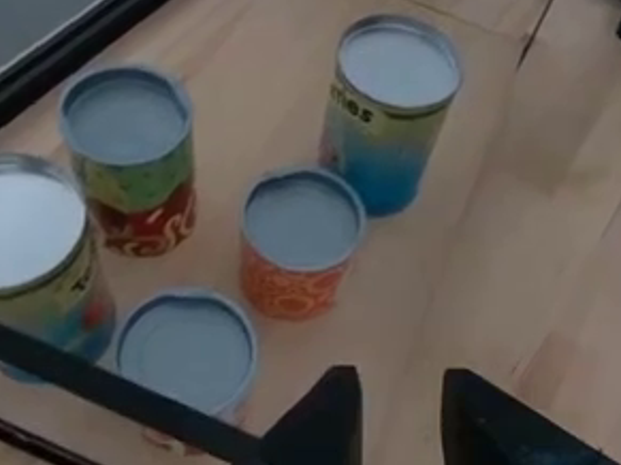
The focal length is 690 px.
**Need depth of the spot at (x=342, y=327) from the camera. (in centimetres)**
40.3 cm

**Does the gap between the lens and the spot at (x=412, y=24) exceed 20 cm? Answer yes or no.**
yes

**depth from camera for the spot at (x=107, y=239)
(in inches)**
15.4 in

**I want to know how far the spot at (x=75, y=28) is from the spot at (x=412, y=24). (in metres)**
0.278 m

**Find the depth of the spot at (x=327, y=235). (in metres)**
0.357 m

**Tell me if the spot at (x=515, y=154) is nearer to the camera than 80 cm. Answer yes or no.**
yes

